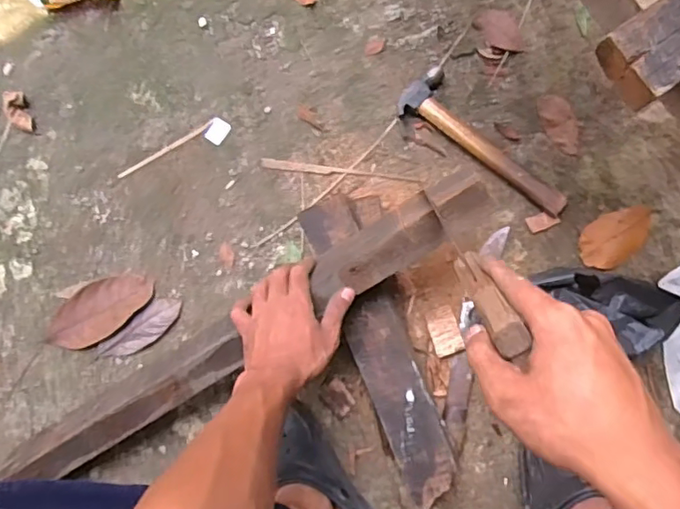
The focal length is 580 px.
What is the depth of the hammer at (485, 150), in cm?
73.4
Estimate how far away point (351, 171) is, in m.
0.742
